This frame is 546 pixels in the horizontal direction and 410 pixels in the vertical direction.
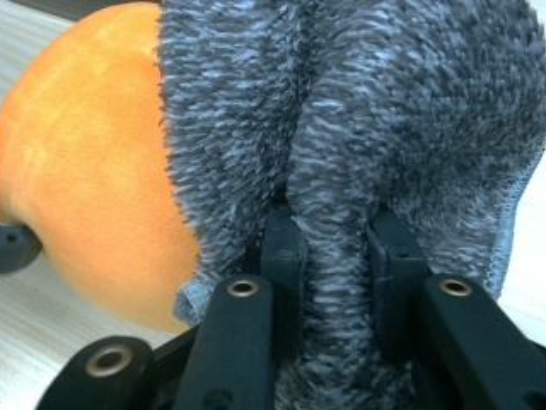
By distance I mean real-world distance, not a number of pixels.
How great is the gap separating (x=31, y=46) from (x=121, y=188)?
0.729 ft

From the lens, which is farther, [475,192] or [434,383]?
[475,192]

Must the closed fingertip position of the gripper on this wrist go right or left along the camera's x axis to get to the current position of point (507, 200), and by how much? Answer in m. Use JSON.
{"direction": "right", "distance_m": 0.055}

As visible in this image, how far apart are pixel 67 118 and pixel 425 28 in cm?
10.2

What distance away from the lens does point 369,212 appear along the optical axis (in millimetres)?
85

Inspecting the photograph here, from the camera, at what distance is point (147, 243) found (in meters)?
0.098

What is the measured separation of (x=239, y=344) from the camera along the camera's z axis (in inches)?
2.19

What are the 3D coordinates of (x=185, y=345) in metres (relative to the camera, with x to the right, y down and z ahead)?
(-0.016, 0.026, 0.069)

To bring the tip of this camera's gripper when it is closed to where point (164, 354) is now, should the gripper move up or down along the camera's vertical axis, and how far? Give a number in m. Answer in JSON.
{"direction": "down", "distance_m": 0.017}

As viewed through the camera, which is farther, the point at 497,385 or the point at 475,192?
the point at 475,192

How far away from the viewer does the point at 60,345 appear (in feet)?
0.569

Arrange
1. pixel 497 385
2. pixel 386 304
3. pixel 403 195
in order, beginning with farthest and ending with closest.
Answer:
pixel 403 195 > pixel 386 304 > pixel 497 385

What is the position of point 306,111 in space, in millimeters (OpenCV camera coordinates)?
(8, -21, 83)

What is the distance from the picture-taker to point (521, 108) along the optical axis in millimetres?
90

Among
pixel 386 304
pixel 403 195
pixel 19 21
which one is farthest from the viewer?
pixel 19 21

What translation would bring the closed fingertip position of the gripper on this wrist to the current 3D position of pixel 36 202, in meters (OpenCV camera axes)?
(-0.089, -0.009, 0.007)

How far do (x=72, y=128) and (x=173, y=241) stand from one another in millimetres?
50

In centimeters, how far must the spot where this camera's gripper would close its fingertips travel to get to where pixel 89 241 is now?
7.2

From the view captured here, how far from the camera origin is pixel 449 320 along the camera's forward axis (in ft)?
0.195

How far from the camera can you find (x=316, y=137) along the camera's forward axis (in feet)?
0.265

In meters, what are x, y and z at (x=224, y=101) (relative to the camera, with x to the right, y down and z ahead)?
(-0.010, -0.022, 0.080)

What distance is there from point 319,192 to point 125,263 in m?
0.055

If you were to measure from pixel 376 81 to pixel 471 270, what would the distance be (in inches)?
2.38

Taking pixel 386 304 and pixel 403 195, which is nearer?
pixel 386 304

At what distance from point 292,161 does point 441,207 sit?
0.051 meters

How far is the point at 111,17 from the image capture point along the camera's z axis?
10.7 centimetres

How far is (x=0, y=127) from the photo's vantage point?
0.112 m
